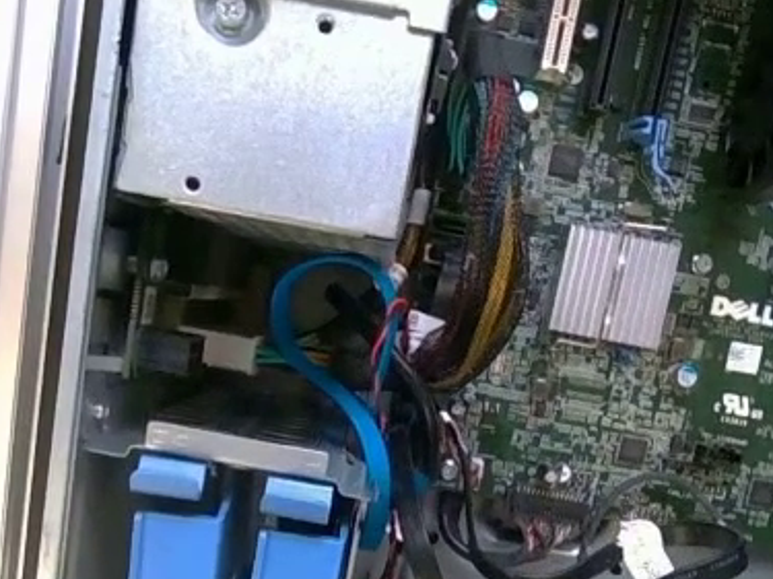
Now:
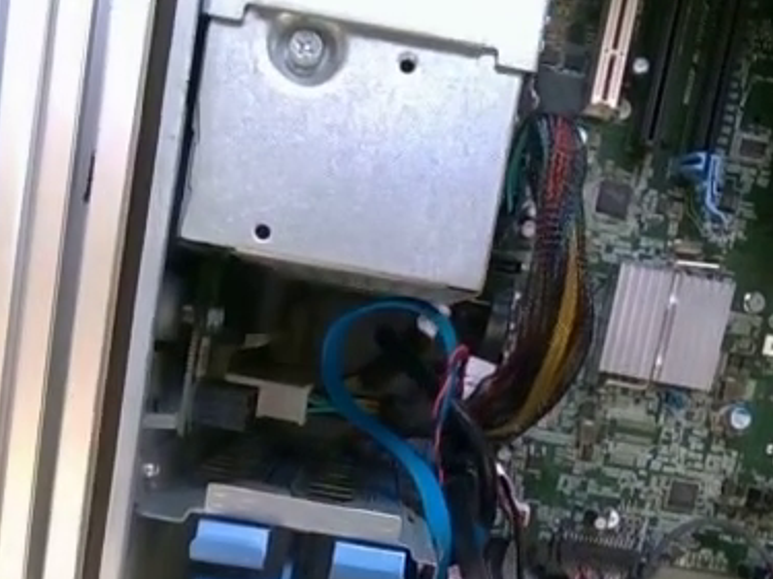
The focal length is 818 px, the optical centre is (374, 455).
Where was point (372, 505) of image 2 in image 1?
[309, 446]
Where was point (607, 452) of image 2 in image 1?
[558, 408]
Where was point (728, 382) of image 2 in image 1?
[677, 341]
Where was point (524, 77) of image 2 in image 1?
[436, 37]
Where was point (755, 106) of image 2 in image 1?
[704, 71]
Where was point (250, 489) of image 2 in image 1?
[188, 427]
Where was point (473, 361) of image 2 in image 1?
[420, 317]
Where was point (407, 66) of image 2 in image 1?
[325, 27]
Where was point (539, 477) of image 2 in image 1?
[493, 432]
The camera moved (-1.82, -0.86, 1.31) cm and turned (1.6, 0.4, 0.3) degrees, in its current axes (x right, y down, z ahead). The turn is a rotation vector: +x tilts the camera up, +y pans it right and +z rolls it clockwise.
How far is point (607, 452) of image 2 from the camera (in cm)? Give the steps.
Same point in image 1: (558, 408)
Lens distortion: small
Corrected for the turn = (558, 408) rotated by (-1.6, -0.4, -0.3) degrees = (552, 430)
Disparity in x = 552 - 607 = -55 px
Pixels from centre = 552 - 374 = 178 px
Depth = (focal length × move right - pixels from centre × move ahead) / disparity = (818 × (-1.82) - 178 × 1.31) / (-55) = (-1488.76 - 233.18) / (-55) = -1721.94 / (-55) = 31.3 cm
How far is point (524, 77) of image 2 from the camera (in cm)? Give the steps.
Same point in image 1: (436, 37)
Lens distortion: small
Corrected for the turn = (436, 37) rotated by (-1.6, -0.4, -0.3) degrees = (427, 65)
Disparity in x = 427 - 524 = -97 px
Pixels from centre = 427 - 374 = 53 px
Depth = (focal length × move right - pixels from centre × move ahead) / disparity = (818 × (-1.82) - 53 × 1.31) / (-97) = (-1488.76 - 69.43) / (-97) = -1558.19 / (-97) = 16.1 cm
